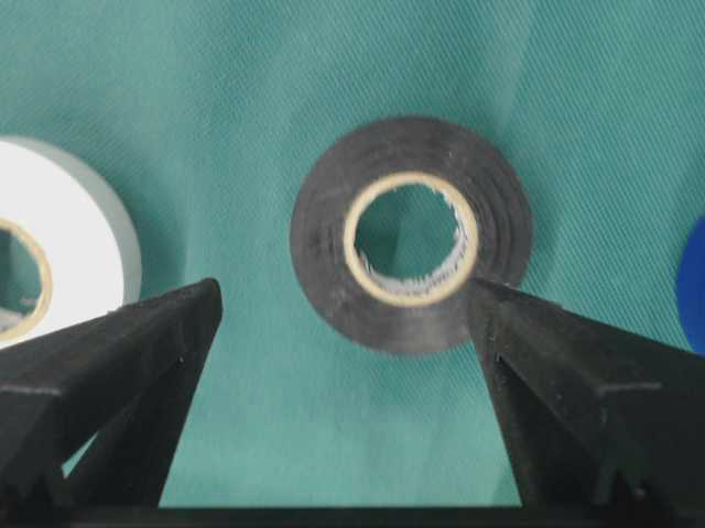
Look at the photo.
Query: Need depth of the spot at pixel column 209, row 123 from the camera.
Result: around 0.199 m
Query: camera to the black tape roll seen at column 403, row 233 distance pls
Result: around 0.207 m
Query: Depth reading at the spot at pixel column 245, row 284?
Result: around 0.209 m
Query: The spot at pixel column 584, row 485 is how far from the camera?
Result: around 0.114 m
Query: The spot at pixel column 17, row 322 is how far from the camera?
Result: around 0.207 m
